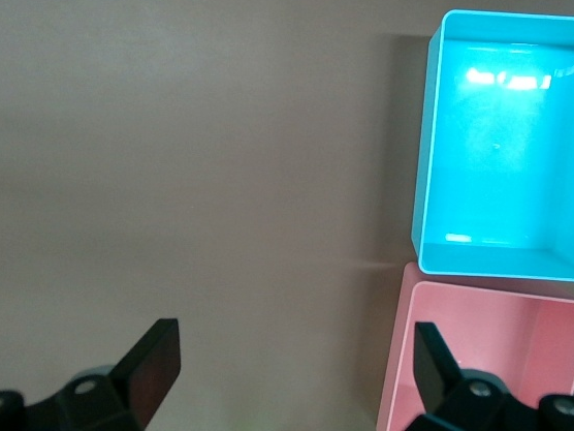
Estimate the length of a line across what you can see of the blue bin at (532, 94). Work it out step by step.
Physical size ~ 30.6 cm
Edges: (516, 277), (540, 16)
Size in the image = sqrt((540 - 516)**2 + (277 - 16)**2) = 262 px
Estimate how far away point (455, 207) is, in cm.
56.4
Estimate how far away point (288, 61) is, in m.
0.522
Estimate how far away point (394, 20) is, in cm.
51.4
